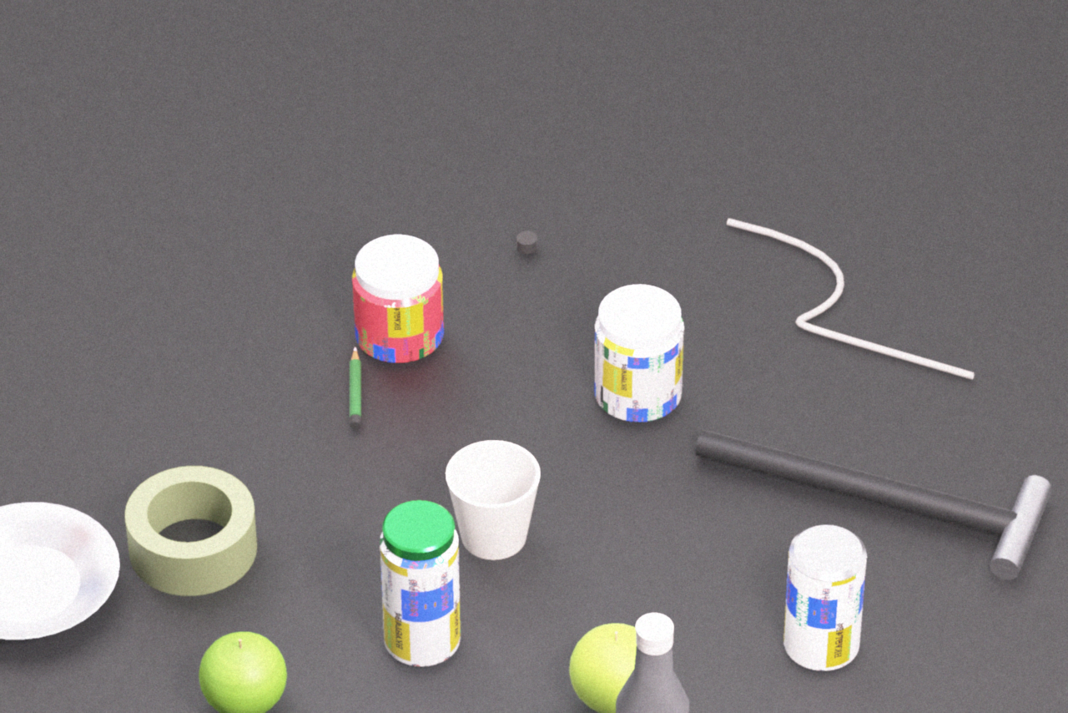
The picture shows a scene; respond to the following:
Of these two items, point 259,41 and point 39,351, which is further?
point 259,41

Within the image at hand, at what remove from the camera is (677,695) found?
3.19 meters

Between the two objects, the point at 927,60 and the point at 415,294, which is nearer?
the point at 415,294

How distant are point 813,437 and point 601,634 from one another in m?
0.38

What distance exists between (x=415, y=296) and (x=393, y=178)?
27.6 cm

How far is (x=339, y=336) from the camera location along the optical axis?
3731 millimetres

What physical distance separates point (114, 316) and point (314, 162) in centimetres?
28.9

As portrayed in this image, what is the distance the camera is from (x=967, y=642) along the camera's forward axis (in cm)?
344.4

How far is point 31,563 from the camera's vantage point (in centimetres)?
351.1

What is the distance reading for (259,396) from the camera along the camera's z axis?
3671mm

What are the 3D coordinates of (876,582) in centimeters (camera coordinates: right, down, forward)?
(30.5, 20.1, 349.7)

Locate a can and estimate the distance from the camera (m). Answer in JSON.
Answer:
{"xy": [824, 598], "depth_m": 3.351}

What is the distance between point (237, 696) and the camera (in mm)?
3338

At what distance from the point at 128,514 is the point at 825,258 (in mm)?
750

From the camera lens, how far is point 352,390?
12.018ft

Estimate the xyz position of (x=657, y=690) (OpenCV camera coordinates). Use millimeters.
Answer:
(99, 270, 3173)

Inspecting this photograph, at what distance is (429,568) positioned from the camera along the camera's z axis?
3.33m

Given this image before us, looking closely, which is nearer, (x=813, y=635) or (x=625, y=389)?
(x=813, y=635)
